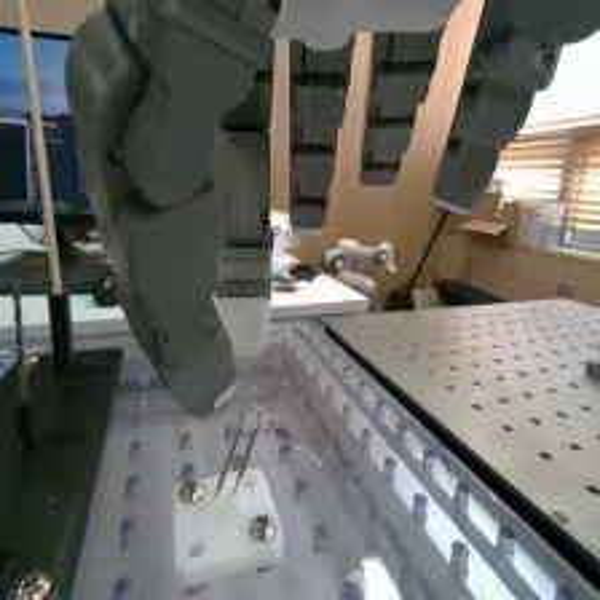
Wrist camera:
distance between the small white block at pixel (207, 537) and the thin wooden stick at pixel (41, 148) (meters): 0.209
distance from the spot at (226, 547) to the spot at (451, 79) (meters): 3.542
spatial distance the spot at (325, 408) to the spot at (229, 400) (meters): 0.063
